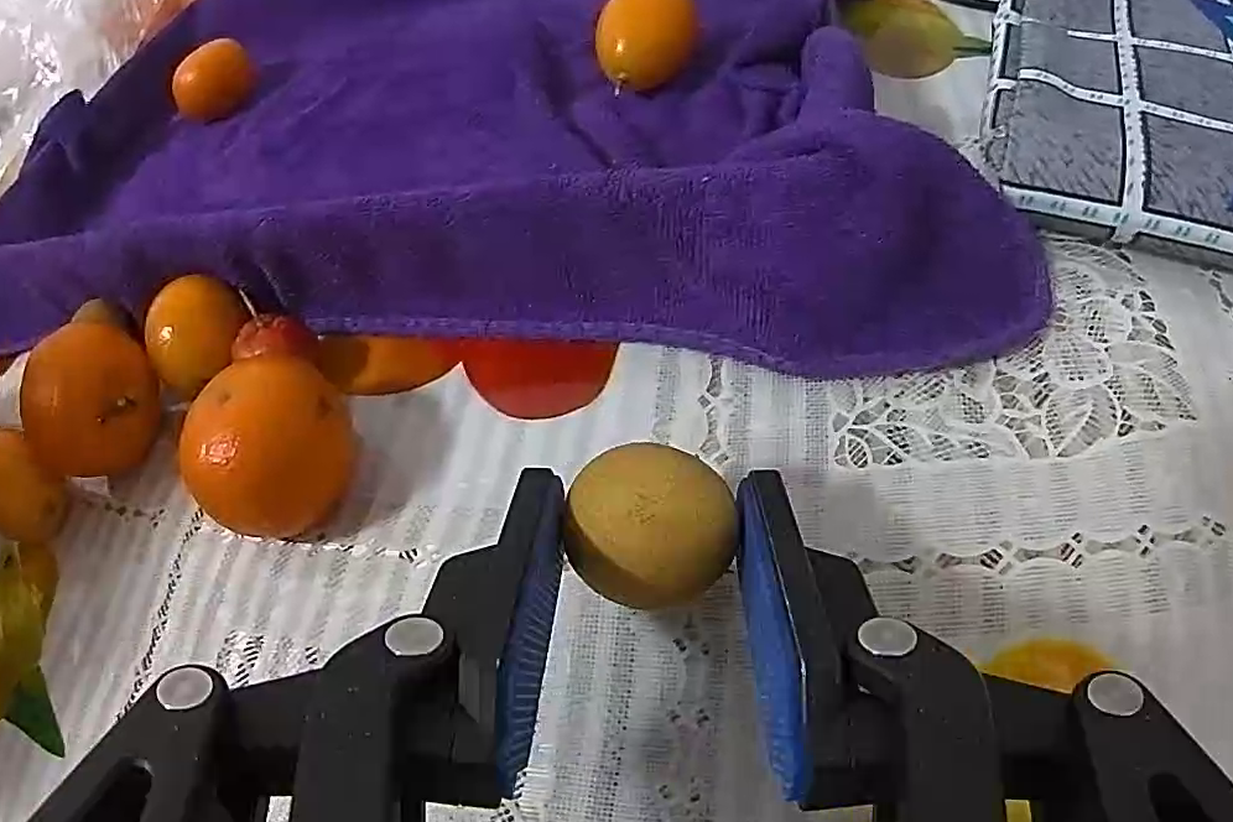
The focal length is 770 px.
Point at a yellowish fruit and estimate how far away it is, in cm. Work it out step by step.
Position in the image: (651, 524)
Endpoints: (650, 442), (650, 610)
Span in the image = 610 - 442 = 168 px
Real span ~ 2.5 cm
Distance = focal length * real span / span in the image = 770 * 2.5 / 168 = 11.5 cm
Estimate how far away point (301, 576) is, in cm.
14.3
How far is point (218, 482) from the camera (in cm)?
13.5
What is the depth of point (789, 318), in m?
0.148
